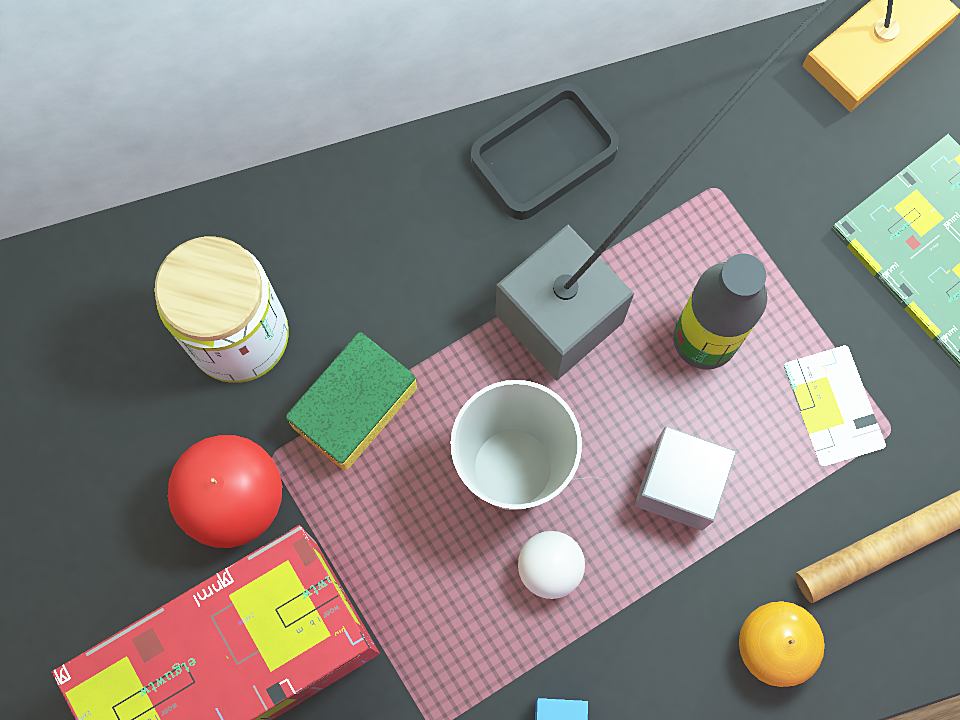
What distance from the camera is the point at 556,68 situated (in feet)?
4.650

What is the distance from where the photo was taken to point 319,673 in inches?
35.35

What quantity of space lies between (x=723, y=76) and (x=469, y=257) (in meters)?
0.265

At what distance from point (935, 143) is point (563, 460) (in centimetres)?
42.0

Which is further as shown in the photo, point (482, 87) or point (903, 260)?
point (482, 87)

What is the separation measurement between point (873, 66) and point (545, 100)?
0.881 feet

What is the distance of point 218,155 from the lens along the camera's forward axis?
1367 mm

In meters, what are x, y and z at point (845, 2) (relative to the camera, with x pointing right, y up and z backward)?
(0.309, 0.303, -1.135)

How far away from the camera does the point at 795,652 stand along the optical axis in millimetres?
944

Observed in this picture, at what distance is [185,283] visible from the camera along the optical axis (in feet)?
3.072

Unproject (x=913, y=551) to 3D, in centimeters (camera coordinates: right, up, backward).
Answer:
(32.4, -14.3, -100.3)

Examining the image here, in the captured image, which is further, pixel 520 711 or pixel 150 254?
pixel 150 254

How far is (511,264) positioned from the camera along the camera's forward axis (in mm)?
1075

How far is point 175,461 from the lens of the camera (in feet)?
3.395

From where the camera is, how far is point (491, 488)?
3.362ft

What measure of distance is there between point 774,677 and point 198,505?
0.427m

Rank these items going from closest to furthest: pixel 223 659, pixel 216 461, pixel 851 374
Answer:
pixel 223 659
pixel 216 461
pixel 851 374
